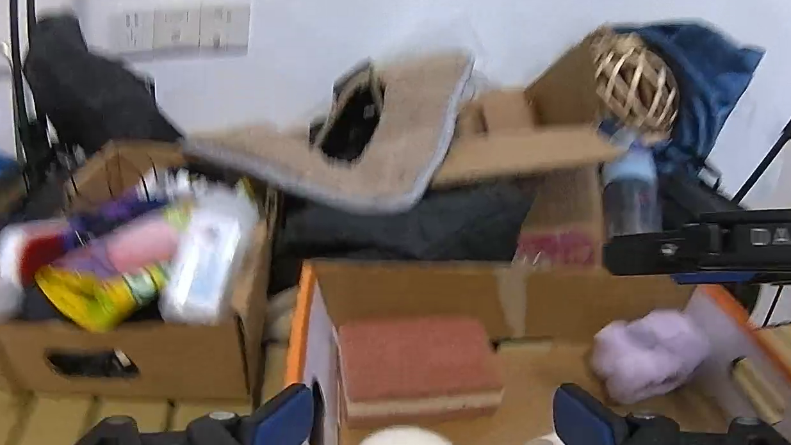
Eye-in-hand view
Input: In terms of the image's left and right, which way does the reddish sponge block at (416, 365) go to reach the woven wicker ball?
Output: Right.
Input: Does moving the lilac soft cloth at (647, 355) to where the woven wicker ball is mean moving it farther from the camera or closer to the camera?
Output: Farther.
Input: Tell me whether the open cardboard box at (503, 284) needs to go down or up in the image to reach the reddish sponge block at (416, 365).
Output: Down.
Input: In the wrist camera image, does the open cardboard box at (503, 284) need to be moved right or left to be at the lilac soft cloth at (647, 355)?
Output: Right.
